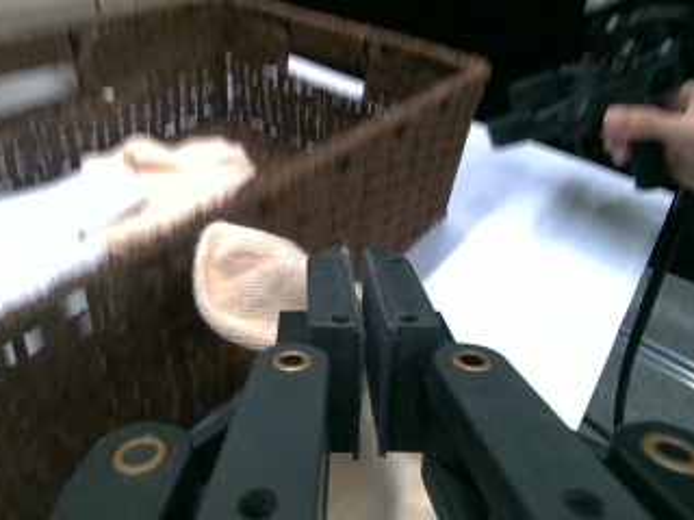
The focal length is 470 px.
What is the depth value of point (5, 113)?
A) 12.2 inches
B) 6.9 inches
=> A)
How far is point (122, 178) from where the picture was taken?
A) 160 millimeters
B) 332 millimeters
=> B)
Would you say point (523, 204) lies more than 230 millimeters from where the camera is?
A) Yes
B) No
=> A)
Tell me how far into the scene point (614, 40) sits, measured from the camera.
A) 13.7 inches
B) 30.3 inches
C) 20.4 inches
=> A)
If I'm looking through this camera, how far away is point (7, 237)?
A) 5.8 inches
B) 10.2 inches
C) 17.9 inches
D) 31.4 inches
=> B)
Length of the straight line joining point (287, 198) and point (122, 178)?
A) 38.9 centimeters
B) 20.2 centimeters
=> B)
